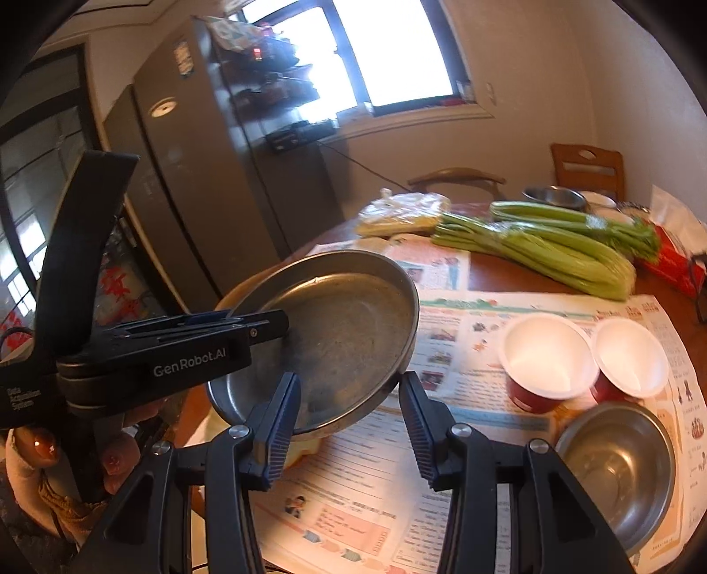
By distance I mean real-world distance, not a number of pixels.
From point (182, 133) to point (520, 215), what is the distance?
3.856ft

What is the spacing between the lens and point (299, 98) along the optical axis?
859 mm

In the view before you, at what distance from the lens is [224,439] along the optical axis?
6.9cm

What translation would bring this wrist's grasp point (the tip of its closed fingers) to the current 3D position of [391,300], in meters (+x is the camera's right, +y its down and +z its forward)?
(0.023, -0.042, 0.031)

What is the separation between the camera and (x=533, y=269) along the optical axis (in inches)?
14.38

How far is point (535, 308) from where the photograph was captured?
31.1 centimetres

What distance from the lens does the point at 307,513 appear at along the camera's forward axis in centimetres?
19.4

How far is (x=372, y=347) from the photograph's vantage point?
0.145 metres

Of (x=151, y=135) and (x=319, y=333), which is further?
(x=151, y=135)

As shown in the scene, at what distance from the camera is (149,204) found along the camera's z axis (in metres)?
1.065

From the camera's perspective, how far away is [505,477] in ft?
0.199

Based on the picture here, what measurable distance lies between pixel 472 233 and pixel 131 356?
0.510 meters

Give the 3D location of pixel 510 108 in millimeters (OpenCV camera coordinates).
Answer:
(760, -958, 861)

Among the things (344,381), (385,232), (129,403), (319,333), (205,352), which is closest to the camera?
(129,403)

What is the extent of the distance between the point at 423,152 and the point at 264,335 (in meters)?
1.361

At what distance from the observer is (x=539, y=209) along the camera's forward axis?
423mm

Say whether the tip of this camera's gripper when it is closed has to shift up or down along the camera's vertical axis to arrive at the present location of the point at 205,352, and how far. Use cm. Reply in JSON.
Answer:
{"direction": "up", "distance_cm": 2.0}

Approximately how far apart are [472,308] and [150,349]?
1.188ft

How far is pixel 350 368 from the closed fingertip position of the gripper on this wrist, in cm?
1.3

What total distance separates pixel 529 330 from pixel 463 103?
1.293m

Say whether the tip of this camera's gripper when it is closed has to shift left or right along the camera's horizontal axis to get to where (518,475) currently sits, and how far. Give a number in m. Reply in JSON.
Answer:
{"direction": "right", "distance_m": 0.050}

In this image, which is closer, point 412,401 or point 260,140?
point 412,401

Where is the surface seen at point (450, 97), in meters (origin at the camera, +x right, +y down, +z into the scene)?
(0.495, -1.049, 0.975)

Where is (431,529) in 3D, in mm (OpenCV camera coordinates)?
(64, 176, 157)

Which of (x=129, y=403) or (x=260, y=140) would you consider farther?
(x=260, y=140)

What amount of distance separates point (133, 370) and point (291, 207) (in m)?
1.115

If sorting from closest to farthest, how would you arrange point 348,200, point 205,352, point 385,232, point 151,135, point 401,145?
point 205,352
point 385,232
point 151,135
point 401,145
point 348,200
